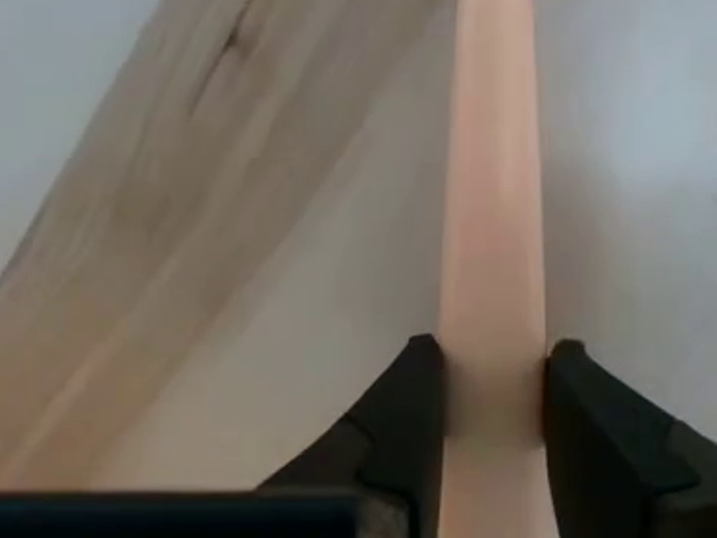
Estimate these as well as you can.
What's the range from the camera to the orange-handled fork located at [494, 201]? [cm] 9.4 cm
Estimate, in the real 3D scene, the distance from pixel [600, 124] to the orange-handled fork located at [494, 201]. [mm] 25 mm
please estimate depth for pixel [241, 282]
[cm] 11.7 cm
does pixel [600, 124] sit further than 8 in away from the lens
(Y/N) N
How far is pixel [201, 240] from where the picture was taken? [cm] 11.6 cm
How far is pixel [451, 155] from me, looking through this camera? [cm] 9.7 cm
